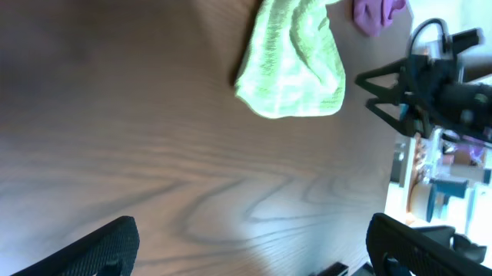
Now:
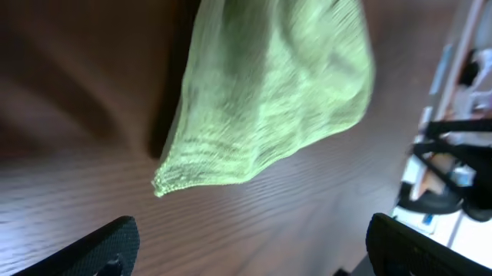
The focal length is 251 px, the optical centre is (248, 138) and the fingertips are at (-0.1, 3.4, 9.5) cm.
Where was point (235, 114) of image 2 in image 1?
[270, 69]
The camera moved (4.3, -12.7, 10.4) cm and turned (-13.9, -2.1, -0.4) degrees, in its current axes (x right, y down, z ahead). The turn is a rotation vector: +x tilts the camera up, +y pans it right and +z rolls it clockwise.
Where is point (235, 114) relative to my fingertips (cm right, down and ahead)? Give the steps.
Match in image 1: (270, 69)
Lens distortion: small
Corrected for the turn = (270, 69) rotated by (13.9, 2.1, 0.4) degrees = (283, -3)
Parallax in y = -3 − 114 = -117 px
Pixels from centre = -3 − 138 = -141 px
Depth = (focal length × move down − pixels from centre × move ahead) / parallax = (251 × (-12.7) − (-141) × 10.4) / (-117) = (-3187.7 − (-1466.4)) / (-117) = -1721.3 / (-117) = 14.7 cm
Right of the camera = (x − centre x) × depth / focal length = (235 − 248) × 14.7 / 251 = -0.8 cm
Down from the camera = (y − centre y) × depth / focal length = (114 − 138) × 14.7 / 251 = -1.4 cm
From the fingertips = (right, down, depth) − fingertips = (-0.8, -1.4, 14.7) − (-0.1, 3.4, 9.5) = (-0.7, -4.8, 5.2) cm
Is that point where the fingertips would close? no
